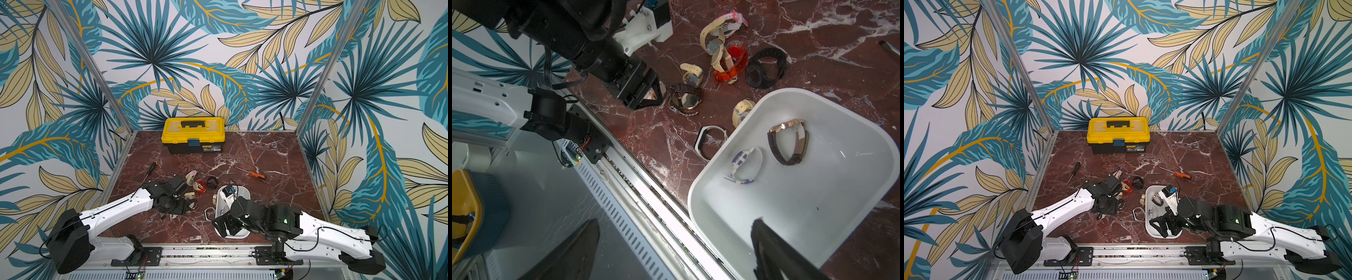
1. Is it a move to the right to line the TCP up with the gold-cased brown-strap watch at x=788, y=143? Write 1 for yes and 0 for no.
1
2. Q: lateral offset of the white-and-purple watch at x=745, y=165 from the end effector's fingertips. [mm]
129 mm right.
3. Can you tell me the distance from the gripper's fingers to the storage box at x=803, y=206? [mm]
Roughly 254 mm.
